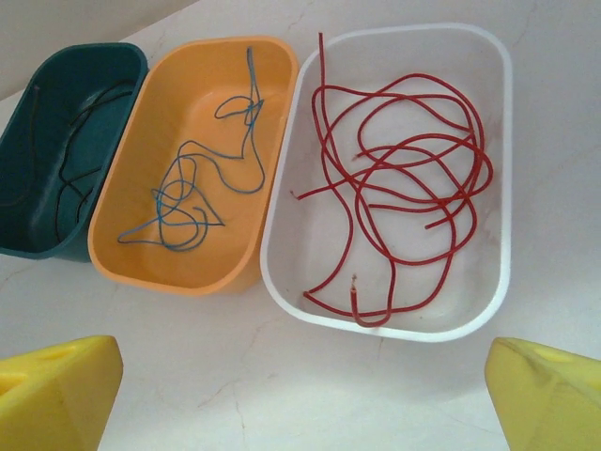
**Length of the straight line joining the spot at (57,210) and the spot at (38,96)? (Unit: inches) Just the number.**
5.3

**Length of the straight line joining the spot at (132,274) and the spot at (104,27)? (Unit: inches) Just the number.**
14.8

**Length of the straight line joining the spot at (34,420) and the spot at (598,195)? (Unit: inches) Just the number.**
13.8

**Give me the depth of the spot at (526,217). (Unit: inches) Just the number.**
11.2

**Does the spot at (34,420) appear closer to the camera than the spot at (132,274) in this picture?**
yes

**Check which of the spot at (38,96) and the spot at (598,195) is farther from the camera.**
spot at (38,96)

**I'd like the distance from the camera to the spot at (104,27). (Unit: inches) Just the number.**
19.6

**What is the depth value of the spot at (57,210)? (Unit: inches) Just the number.**
16.9

